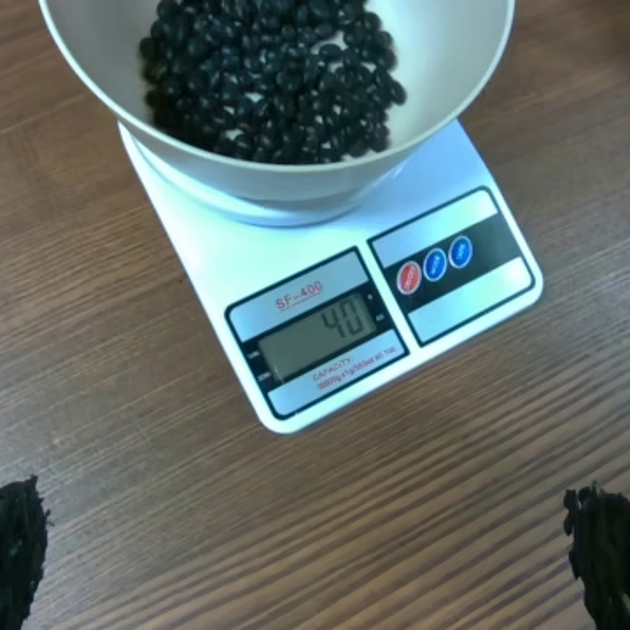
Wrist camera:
Operator: On screen, must the bowl at <450, 34> move down or up to reach the display?
Robot: down
Operator: If the bowl at <450, 34> stays put, which way does the scale at <342, 298> go to reach it, right or left?
Robot: right
Operator: In comparison with the display, is the bowl at <450, 34> positioned left or right in the photo?
Robot: right
Operator: Image-space vertical direction needed to move the scale at <342, 298> onto the bowl at <450, 34>: up or down?
Robot: up
Operator: With fingers that open to 3.9 cm, is the display narrow enough for the gripper to close around it?
Robot: Yes.
